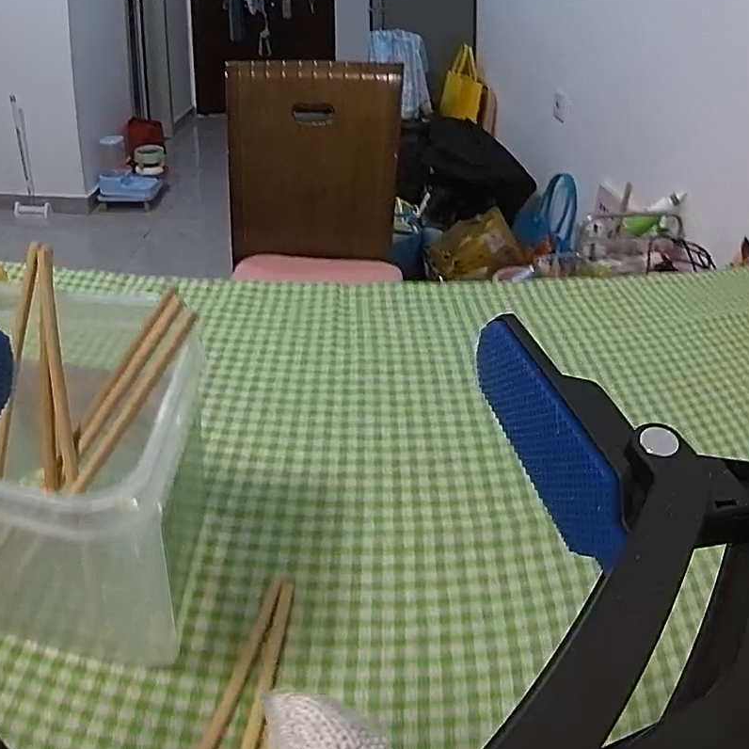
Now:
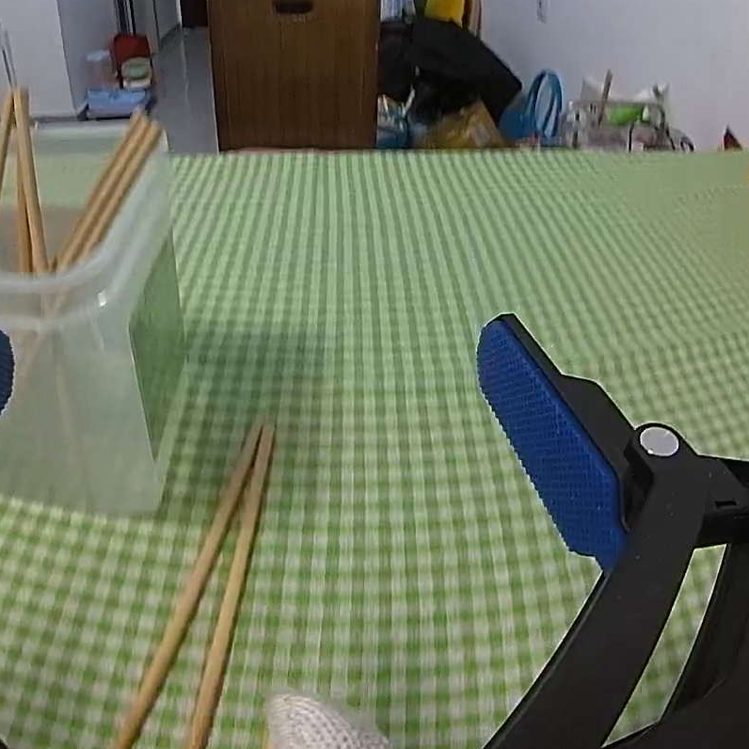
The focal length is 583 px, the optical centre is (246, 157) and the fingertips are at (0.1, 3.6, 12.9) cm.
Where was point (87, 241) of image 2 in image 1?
[114, 416]
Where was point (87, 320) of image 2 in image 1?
[117, 520]
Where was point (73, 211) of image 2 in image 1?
[98, 373]
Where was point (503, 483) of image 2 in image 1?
[517, 637]
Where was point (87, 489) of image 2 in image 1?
[103, 637]
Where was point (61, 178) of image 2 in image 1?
[86, 341]
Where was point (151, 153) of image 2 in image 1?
[184, 340]
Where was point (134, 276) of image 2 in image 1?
[163, 469]
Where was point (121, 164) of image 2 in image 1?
[151, 340]
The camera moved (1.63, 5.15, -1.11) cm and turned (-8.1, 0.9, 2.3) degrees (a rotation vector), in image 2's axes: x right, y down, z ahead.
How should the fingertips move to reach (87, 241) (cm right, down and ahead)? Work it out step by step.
Match in image 1: (114, 416)
Lens distortion: too large to triangulate
Estimated depth ~ 31.1 cm
Right of the camera ~ -8.8 cm
Down from the camera ~ 4.7 cm
Offset = (right, down, depth) - fingertips = (-8.8, 4.7, 31.1) - (0.1, 3.6, 12.9) = (-8.9, 1.1, 18.2) cm
Between the fingers? no
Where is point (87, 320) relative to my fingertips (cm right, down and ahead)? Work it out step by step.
Match in image 1: (117, 520)
Lens distortion: too large to triangulate
Estimated depth ~ 20.8 cm
Right of the camera ~ -6.0 cm
Down from the camera ~ 6.2 cm
Offset = (right, down, depth) - fingertips = (-6.0, 6.2, 20.8) - (0.1, 3.6, 12.9) = (-6.1, 2.6, 7.9) cm
Between the fingers? no
